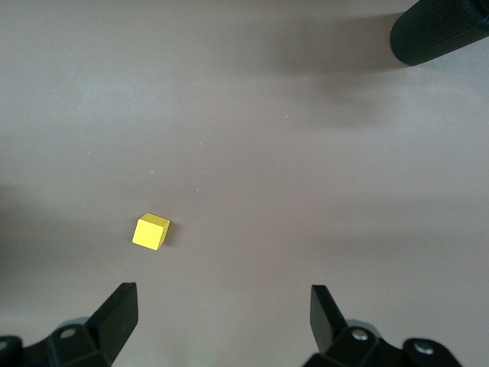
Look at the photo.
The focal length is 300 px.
Query: Give your best guess for how wide the yellow block is.
(A) 2.3 inches
(B) 4.0 inches
Result: A
Query: Of the black cylinder and the yellow block, which is a longer way from the camera?
(A) the yellow block
(B) the black cylinder
Result: A
